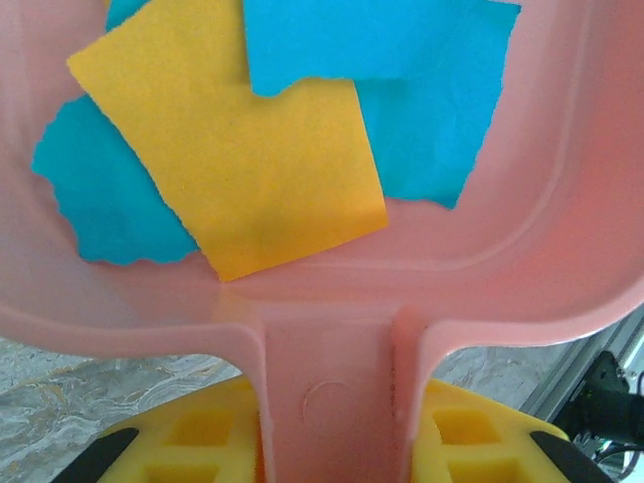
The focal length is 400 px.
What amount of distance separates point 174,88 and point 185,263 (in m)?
0.04

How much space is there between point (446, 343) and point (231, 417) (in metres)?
0.04

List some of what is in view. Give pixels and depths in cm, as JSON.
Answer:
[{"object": "pink dustpan", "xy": [543, 201], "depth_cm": 9.3}]

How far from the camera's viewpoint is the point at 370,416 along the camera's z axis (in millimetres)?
65

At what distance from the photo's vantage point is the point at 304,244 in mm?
91

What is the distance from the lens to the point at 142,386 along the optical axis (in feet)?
1.00

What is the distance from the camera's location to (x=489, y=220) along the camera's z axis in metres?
0.10

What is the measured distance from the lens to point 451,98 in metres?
0.09

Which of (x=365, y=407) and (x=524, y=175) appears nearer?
(x=365, y=407)

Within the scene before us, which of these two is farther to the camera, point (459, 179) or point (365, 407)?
point (459, 179)

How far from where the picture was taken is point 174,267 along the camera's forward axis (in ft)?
0.29

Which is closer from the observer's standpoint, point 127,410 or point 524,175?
point 524,175

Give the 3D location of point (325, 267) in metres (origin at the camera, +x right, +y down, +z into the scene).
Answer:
(0.000, 0.006, 0.092)

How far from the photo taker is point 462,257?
9.4cm

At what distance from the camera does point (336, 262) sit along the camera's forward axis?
0.09 meters

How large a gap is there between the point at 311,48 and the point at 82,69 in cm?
4.4

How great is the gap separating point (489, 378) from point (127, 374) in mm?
390

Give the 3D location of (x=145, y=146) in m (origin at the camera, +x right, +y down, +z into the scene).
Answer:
(-0.037, -0.020, 0.081)
